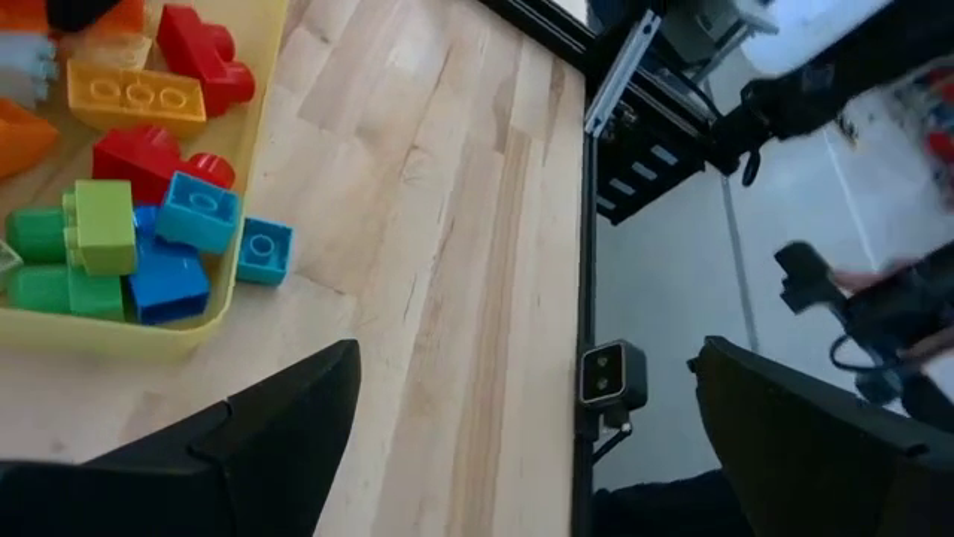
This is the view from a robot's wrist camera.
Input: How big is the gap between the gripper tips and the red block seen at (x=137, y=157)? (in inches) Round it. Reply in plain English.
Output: Straight-line range from the fingertips to the red block seen at (x=137, y=157): 10 in.
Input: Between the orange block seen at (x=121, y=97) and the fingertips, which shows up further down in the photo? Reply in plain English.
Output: The fingertips are further down in the photo.
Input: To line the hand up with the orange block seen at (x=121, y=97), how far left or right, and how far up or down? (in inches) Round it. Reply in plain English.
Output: For a straight-on approach to the orange block seen at (x=121, y=97), shift the end effector 9 in to the left and 2 in up.
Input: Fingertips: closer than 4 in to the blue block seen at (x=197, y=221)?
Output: no
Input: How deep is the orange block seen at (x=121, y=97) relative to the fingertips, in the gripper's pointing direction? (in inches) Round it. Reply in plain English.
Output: The along-axis distance from the fingertips to the orange block seen at (x=121, y=97) works out to 8 in.
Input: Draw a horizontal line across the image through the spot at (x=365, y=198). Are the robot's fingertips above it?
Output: No.
